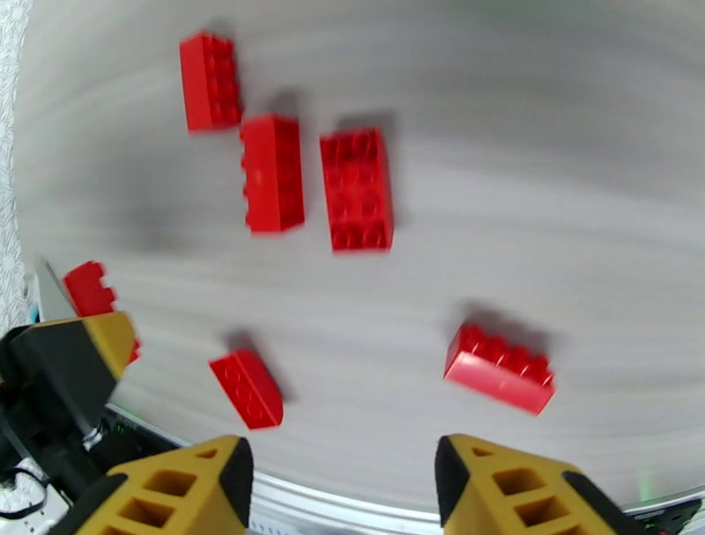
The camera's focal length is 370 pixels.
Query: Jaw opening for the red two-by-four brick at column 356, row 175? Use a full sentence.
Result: The physical width of the red two-by-four brick at column 356, row 175 comes out to 3.3 centimetres.
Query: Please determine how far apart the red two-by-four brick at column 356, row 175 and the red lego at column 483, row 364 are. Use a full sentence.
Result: The segment joining the red two-by-four brick at column 356, row 175 and the red lego at column 483, row 364 has a length of 11.6 centimetres.
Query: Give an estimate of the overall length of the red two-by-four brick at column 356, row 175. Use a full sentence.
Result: In real life, the red two-by-four brick at column 356, row 175 is about 6.1 centimetres long.
